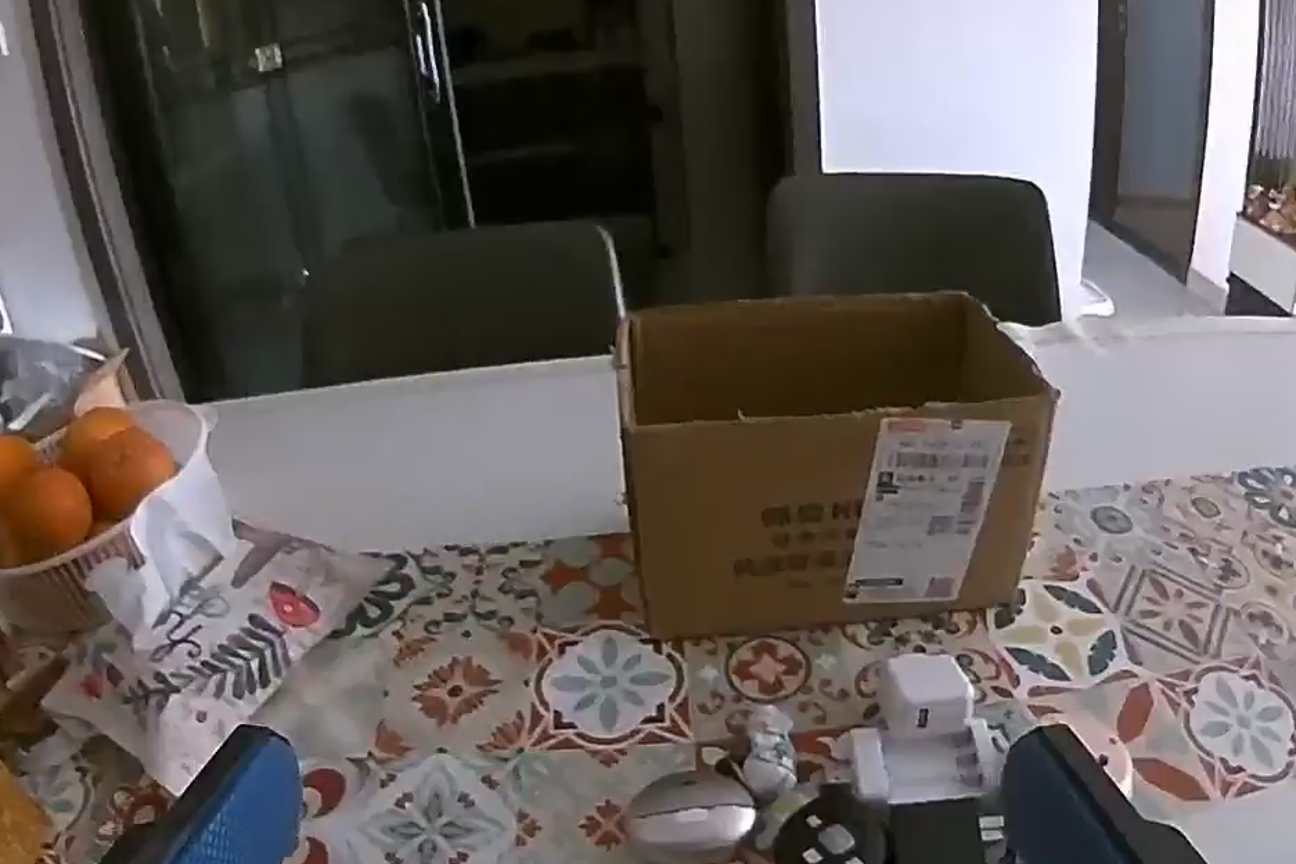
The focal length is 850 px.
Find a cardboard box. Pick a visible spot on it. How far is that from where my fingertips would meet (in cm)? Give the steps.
Where the fingertips would meet: pixel (649, 713), depth ≈ 13.1 cm
Cardboard box: pixel (810, 540), depth ≈ 46.2 cm
Ahead = object depth − fingertip depth = 46.2 − 13.1 = 33.1 cm
Right of the fingertips ≈ 8.8 cm
Down from the fingertips ≈ -0.8 cm
Distance = √(ahead² + right² + down²) = √(33.1² + 8.8² + (-0.8)²) = 34.3 cm
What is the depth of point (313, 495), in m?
0.694
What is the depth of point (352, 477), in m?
0.711
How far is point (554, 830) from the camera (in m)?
0.408
